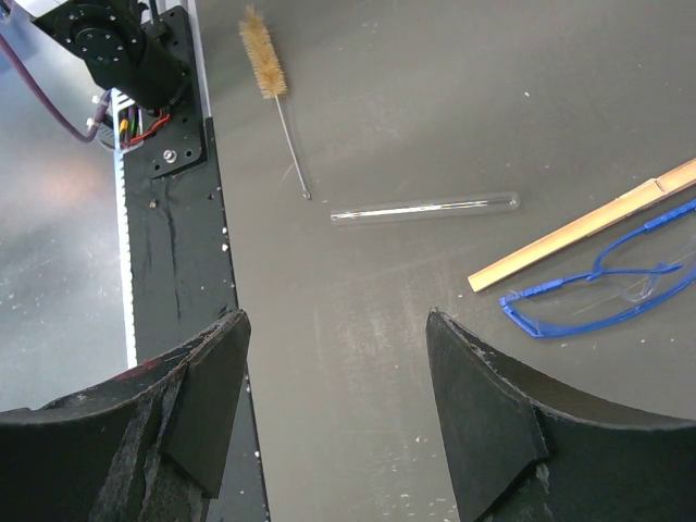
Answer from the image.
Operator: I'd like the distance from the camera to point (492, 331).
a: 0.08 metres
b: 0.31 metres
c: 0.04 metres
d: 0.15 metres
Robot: b: 0.31 metres
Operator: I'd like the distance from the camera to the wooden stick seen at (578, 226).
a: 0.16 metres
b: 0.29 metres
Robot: b: 0.29 metres
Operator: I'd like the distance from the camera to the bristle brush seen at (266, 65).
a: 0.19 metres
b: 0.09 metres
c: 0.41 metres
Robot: c: 0.41 metres
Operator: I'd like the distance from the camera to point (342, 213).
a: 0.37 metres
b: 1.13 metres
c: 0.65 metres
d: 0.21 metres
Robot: a: 0.37 metres
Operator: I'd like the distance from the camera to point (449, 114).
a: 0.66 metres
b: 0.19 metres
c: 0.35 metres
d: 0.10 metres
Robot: c: 0.35 metres
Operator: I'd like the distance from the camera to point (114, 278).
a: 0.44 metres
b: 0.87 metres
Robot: a: 0.44 metres
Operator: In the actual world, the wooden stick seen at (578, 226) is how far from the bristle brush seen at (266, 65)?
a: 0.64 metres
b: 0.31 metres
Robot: b: 0.31 metres
